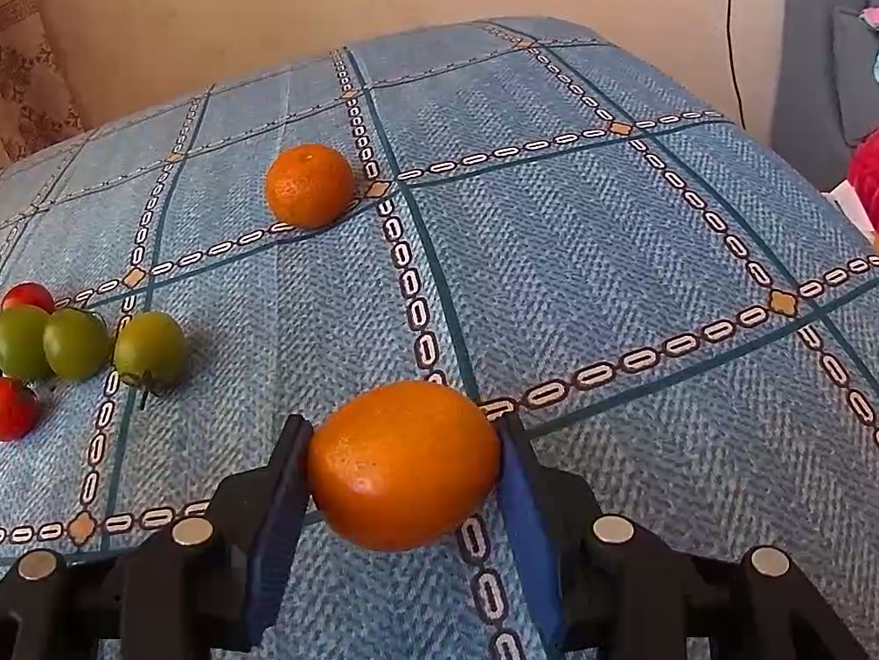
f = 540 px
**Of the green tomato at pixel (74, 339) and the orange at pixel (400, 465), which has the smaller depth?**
the orange

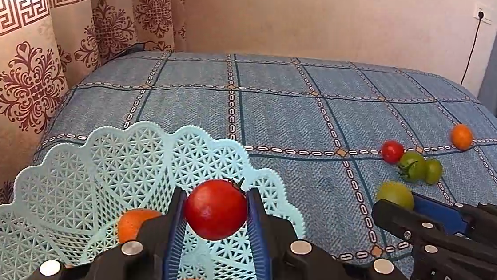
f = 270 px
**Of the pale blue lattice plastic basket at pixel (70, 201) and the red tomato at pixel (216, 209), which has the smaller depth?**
the red tomato

